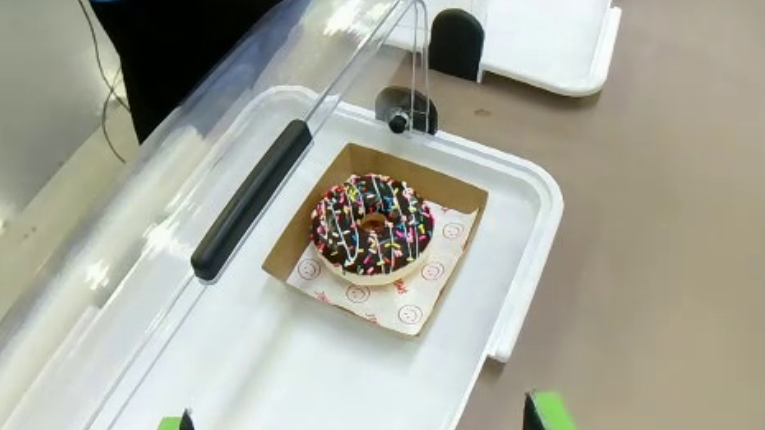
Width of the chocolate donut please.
about 3.5 inches
